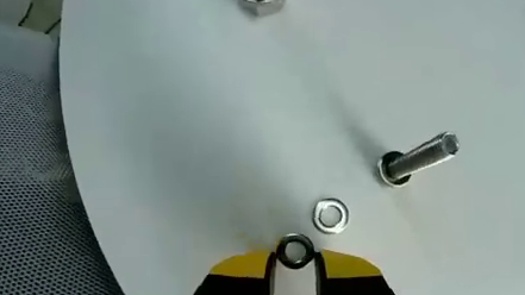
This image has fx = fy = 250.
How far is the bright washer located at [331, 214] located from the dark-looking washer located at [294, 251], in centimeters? approx. 2.8 centimeters
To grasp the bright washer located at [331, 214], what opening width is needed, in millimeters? approx. 19 millimeters
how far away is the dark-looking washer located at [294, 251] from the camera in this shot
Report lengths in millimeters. approx. 124 millimeters
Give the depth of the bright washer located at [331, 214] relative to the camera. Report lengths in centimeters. approx. 12.9 centimeters
